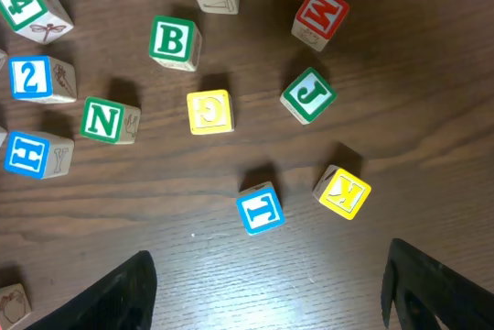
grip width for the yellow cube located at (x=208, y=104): 1.2 inches
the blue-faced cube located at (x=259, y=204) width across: 1.2 inches
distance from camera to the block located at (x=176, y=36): 8.4 inches
